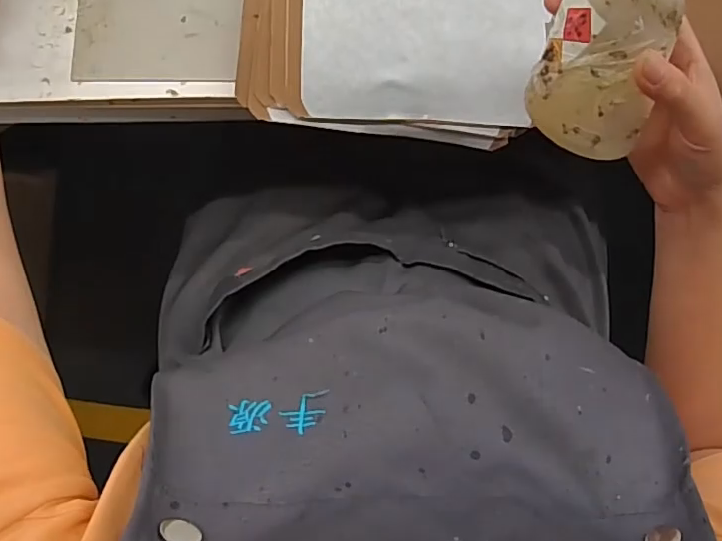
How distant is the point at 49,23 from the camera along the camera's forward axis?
38.9cm

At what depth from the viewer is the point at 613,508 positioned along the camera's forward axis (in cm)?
21.9

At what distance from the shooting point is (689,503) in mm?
211

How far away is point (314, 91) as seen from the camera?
0.380 metres

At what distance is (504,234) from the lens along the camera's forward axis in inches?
19.69

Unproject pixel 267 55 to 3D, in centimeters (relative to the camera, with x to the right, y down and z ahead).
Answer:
(-5.8, -13.7, 37.5)

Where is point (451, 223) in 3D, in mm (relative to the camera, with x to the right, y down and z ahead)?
(73, -36, 496)

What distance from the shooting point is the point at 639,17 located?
0.239m

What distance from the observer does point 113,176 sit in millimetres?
1616

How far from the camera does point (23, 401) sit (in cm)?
21.5

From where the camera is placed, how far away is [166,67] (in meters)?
0.398

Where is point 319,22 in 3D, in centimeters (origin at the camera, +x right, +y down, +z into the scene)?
(-2.4, -15.9, 37.4)
